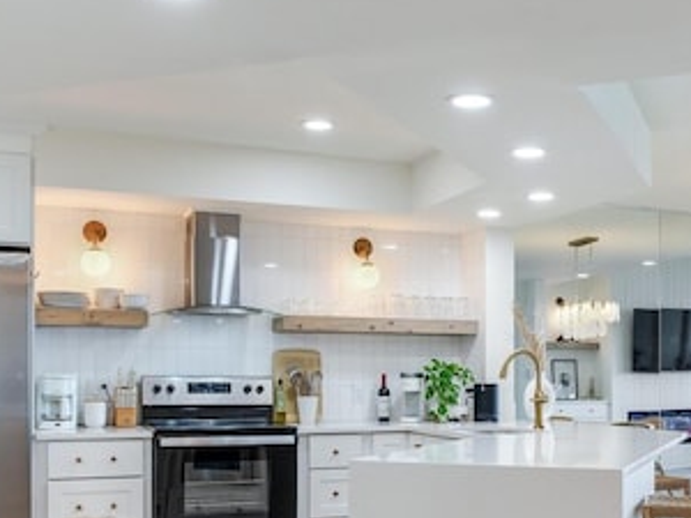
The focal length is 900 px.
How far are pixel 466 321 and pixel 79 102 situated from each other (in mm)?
2651

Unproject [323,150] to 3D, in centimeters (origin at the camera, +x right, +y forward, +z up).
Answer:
(-11, 508, 58)

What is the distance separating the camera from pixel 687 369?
7.67 m

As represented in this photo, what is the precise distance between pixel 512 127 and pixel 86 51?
5.39 ft

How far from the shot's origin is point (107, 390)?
509 centimetres

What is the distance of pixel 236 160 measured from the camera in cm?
502

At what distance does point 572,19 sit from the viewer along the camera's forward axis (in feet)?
8.27

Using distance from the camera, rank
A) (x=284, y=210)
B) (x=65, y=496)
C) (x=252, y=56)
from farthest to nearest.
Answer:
(x=284, y=210) → (x=65, y=496) → (x=252, y=56)

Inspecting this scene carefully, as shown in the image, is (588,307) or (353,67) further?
(588,307)

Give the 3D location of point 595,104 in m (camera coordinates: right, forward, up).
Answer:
(0.92, 3.35, 0.56)

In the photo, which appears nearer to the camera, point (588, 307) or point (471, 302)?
point (471, 302)

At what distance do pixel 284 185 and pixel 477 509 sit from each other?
2.75 meters

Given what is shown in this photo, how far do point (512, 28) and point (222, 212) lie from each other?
286cm

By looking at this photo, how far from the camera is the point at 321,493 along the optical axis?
15.9 feet

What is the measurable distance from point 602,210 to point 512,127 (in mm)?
3655

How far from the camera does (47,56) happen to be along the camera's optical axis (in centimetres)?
293

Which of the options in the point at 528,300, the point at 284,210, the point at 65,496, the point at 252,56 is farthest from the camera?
the point at 528,300

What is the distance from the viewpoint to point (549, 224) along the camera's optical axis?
6.68 meters

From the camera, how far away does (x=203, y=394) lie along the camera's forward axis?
5.02 m

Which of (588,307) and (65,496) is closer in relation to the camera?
(65,496)

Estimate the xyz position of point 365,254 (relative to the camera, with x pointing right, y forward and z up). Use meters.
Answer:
(0.13, 5.72, 0.02)

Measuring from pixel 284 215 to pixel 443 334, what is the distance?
131cm

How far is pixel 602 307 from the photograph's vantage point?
7.25 meters
